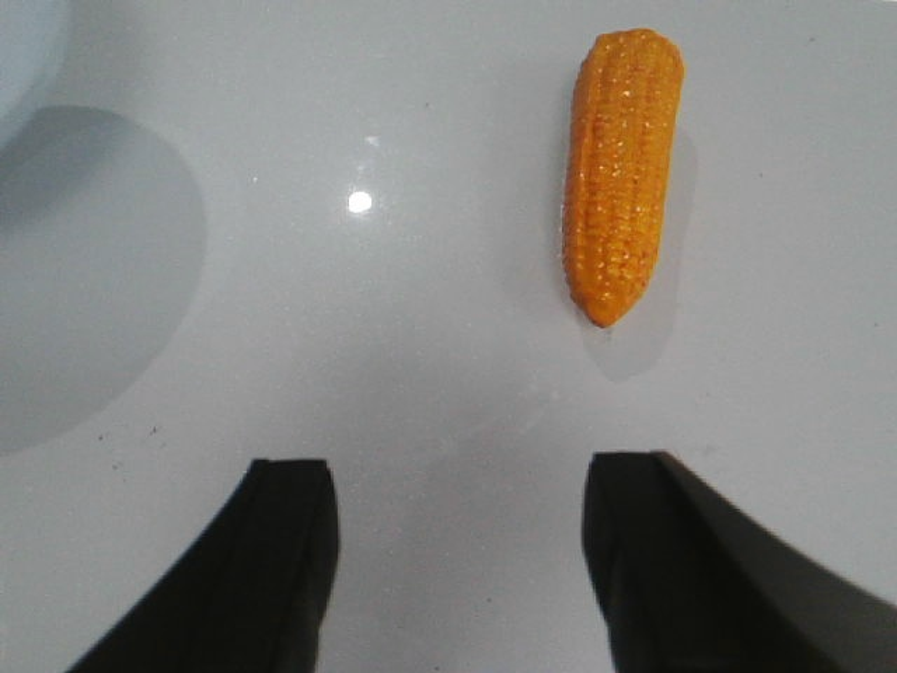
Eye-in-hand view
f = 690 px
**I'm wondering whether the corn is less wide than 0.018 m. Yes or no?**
no

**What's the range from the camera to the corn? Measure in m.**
0.291 m

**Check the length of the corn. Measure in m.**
0.129 m

